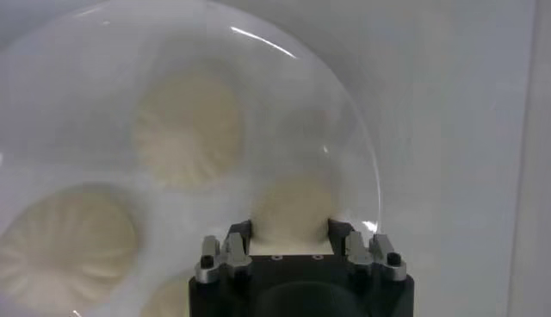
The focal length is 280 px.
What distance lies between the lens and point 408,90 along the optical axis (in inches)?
10.41

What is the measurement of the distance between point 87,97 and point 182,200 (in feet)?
0.321

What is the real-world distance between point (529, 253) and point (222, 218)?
334 millimetres

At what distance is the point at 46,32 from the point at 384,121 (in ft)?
0.862

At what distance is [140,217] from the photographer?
0.700ft

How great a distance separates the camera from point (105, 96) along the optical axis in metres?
0.200

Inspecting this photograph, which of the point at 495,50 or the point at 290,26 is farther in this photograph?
the point at 495,50

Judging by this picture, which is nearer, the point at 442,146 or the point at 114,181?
the point at 114,181

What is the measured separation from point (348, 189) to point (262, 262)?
0.112 m

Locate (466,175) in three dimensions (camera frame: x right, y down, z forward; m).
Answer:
(0.192, 0.012, 0.287)

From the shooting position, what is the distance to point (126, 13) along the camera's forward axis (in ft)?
0.619

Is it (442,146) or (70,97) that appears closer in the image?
(70,97)

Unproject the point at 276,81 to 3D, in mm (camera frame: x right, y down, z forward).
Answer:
(-1, -64, 221)

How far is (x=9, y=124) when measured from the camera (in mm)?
184

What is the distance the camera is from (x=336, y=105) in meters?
0.227

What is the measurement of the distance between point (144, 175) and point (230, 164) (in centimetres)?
6.4

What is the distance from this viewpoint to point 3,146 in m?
0.185

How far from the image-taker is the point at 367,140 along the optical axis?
0.234 m

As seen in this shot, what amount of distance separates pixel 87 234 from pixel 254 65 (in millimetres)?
169

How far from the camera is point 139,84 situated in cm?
20.4

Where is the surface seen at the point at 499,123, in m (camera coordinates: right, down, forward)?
(0.232, -0.042, 0.293)

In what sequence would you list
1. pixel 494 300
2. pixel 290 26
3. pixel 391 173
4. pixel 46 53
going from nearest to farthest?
1. pixel 46 53
2. pixel 290 26
3. pixel 391 173
4. pixel 494 300

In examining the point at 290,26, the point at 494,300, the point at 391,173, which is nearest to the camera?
the point at 290,26
